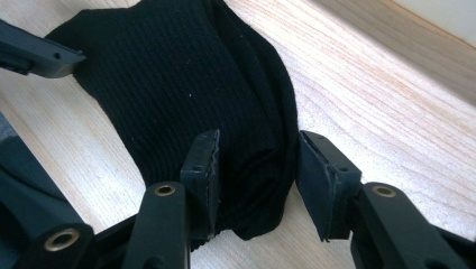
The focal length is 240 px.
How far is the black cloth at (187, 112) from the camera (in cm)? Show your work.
Real size ≈ 8.8 cm
Opposite edges: (130, 152), (276, 52)
Size in the image = √((276 - 130)² + (152 - 52)²) = 177 px
Distance from the camera = focal length · real size / size in the image = 240 · 8.8 / 177 = 11.9 cm
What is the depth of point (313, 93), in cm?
13.3
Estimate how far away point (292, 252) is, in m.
0.121
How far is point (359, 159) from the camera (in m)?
0.122
